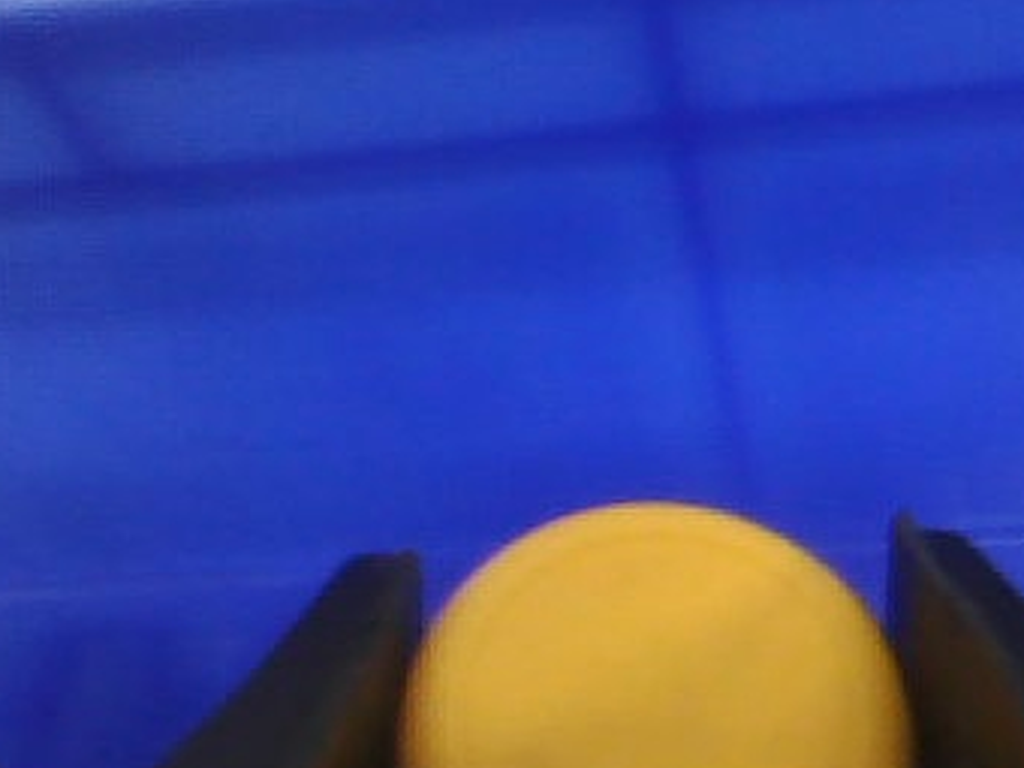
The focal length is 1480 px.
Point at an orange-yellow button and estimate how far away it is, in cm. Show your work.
Pixel: (658, 721)
Edges: (402, 754), (908, 754)
Span in the image = 908 - 402 = 506 px
Actual span ≈ 3.4 cm
Distance = focal length × actual span / span in the image = 1480 × 3.4 / 506 = 9.9 cm
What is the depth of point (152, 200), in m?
0.193
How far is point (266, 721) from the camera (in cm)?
8.7
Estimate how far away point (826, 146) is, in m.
0.185
